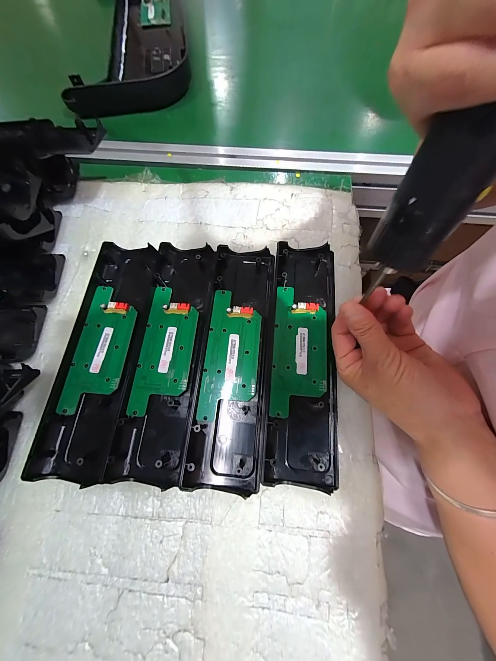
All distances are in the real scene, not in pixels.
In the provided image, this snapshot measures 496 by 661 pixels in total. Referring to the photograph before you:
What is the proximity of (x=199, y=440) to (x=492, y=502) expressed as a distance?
0.213 metres

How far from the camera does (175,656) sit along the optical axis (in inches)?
7.06

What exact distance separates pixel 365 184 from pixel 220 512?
0.462m

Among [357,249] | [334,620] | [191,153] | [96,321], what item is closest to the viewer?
[334,620]

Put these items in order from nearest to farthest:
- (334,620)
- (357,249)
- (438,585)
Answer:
(334,620)
(357,249)
(438,585)

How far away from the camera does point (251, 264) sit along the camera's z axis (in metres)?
0.289

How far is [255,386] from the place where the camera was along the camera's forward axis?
0.233 metres

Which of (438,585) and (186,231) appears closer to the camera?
(186,231)

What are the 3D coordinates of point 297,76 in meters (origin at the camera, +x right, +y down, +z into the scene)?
(0.092, -0.474, 0.437)

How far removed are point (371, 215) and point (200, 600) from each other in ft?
1.750

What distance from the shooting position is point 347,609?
185 mm

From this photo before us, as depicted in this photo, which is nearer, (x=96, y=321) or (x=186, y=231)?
(x=96, y=321)

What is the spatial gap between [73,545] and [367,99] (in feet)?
2.471

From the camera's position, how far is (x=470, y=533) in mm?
164

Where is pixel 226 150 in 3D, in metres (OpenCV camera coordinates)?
(-0.032, -0.276, 0.360)

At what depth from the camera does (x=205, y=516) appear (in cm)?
20.8

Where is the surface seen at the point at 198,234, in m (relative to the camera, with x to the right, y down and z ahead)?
(-0.064, -0.124, 0.304)

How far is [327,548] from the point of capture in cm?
19.7

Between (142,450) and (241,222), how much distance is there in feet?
0.937

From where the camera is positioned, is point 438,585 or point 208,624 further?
point 438,585

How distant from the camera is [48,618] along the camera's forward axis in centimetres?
18.9

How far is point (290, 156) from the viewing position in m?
0.358

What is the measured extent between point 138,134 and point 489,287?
0.492 meters
